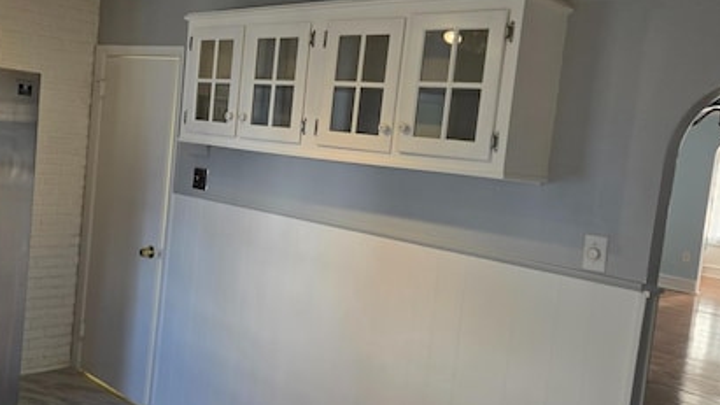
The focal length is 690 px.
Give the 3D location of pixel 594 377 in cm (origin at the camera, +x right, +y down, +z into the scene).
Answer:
(74, 56, 234)

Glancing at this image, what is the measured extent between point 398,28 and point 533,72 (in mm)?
492

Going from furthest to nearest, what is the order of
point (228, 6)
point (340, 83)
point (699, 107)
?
point (228, 6) > point (340, 83) > point (699, 107)

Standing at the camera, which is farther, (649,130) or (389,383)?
(389,383)

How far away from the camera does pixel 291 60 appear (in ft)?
9.28

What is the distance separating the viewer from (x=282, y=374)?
10.5 feet

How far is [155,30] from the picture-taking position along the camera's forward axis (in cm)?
383

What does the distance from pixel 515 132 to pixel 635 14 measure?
537mm

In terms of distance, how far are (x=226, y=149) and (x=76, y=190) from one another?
52.6 inches

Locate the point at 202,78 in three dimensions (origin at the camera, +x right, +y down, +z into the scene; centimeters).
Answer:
(-75, -59, 323)

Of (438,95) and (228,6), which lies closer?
(438,95)

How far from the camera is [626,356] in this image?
7.46ft

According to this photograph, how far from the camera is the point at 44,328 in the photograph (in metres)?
4.20

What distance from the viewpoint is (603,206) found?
2.35m

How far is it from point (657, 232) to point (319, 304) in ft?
4.57

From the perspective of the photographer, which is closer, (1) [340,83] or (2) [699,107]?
(2) [699,107]

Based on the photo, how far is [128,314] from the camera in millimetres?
4003

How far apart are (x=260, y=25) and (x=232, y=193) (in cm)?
91

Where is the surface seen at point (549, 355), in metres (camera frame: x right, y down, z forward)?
(0.63, 0.51, 2.43)

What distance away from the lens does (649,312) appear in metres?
2.28

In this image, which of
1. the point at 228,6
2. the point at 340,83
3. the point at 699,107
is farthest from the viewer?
the point at 228,6

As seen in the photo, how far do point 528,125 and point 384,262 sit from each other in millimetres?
851

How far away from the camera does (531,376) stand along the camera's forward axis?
2.47 meters
